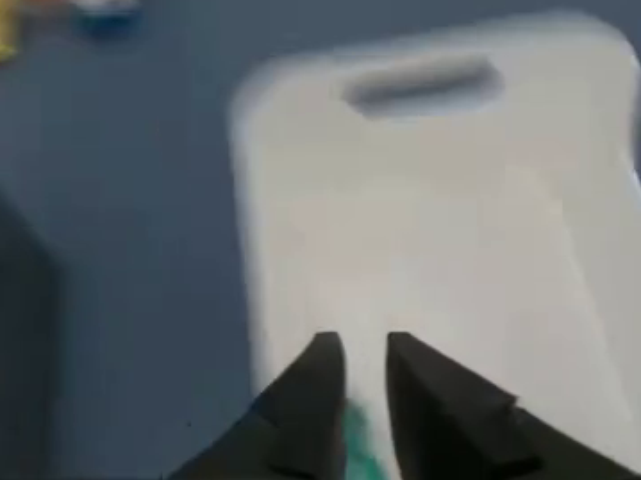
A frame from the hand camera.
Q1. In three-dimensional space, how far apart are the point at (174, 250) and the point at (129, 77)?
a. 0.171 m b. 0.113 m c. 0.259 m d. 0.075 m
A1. b

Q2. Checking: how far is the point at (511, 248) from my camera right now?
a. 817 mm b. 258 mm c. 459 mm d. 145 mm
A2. b

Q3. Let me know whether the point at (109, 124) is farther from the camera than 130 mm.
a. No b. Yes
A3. b

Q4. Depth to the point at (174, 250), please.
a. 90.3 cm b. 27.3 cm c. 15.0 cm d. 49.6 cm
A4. b

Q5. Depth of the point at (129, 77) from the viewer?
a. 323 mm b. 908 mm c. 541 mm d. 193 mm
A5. a

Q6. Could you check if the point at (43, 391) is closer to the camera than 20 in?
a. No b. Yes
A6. b

